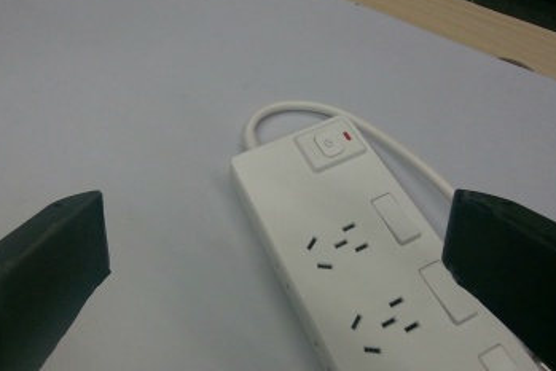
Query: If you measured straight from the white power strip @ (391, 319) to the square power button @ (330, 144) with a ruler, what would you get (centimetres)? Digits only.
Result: 10.3
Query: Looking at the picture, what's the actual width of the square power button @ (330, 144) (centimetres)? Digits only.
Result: 3.5
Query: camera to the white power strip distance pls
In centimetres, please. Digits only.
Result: 16.7
